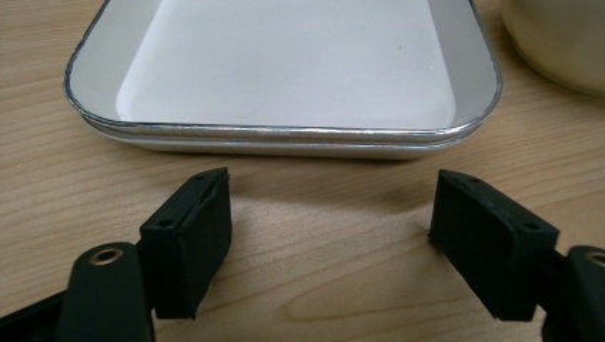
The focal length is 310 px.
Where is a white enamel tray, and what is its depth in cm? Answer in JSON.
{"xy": [360, 79], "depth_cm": 13.3}
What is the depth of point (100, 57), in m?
0.12
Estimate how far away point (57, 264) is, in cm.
10.0
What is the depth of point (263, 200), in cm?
11.2
